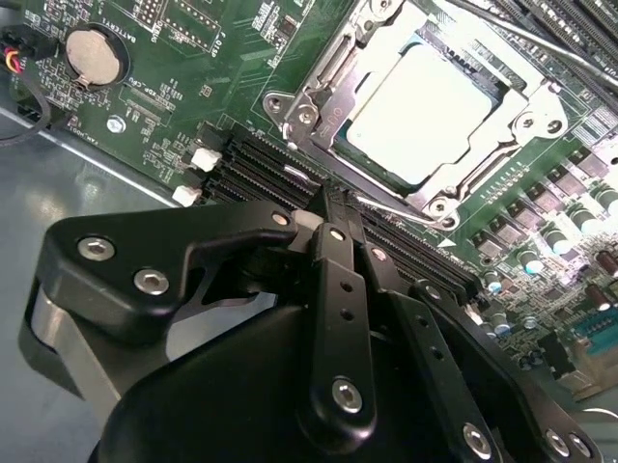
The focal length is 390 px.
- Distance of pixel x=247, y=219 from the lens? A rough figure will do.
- 10 cm
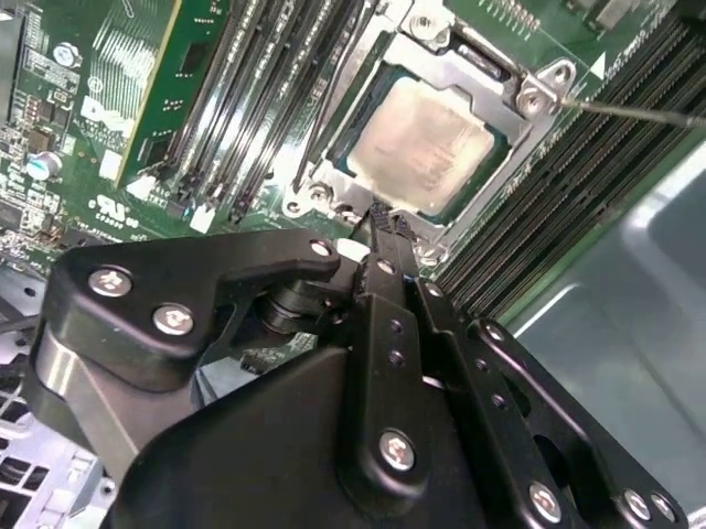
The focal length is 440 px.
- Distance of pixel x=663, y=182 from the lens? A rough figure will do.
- 17 cm
